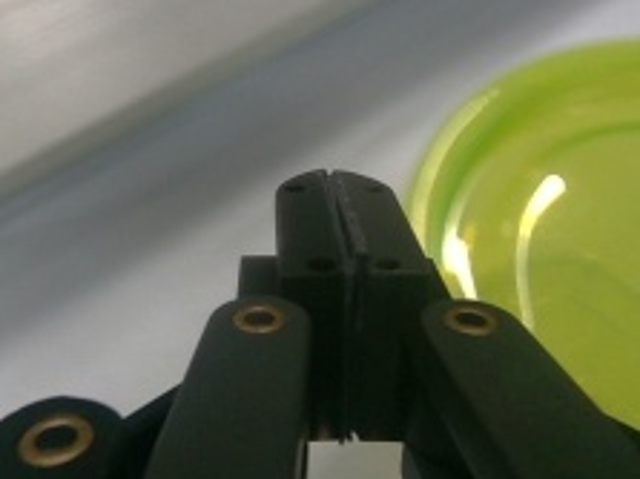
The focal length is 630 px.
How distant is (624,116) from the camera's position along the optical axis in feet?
0.626

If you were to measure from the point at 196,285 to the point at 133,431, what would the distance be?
0.106 m

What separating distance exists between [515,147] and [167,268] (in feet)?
0.348

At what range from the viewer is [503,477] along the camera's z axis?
5.7cm

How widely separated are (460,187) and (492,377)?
11.4cm

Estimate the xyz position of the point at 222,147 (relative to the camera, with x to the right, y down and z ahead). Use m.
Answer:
(-0.031, -0.029, 0.195)

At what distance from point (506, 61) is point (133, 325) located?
5.99 inches

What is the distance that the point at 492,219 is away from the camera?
17.8 cm

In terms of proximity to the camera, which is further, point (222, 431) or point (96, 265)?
point (96, 265)

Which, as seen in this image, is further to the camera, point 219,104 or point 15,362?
point 219,104

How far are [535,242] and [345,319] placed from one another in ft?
0.345

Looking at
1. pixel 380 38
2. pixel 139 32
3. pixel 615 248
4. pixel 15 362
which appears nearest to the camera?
pixel 15 362

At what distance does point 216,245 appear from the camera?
0.177 m

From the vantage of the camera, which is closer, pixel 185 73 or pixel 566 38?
pixel 185 73

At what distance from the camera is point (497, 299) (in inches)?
6.65

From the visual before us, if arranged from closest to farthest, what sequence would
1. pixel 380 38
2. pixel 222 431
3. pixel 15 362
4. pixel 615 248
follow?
pixel 222 431 < pixel 15 362 < pixel 615 248 < pixel 380 38

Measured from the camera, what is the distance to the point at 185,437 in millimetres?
59

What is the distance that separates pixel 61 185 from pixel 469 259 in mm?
121

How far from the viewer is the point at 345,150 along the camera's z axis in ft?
0.644

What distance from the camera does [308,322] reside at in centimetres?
8.0

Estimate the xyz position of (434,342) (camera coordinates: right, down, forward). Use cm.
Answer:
(1.4, 1.2, 7.5)

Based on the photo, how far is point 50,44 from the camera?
0.197m

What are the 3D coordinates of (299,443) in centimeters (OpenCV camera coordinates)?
(-0.2, 2.0, 6.0)
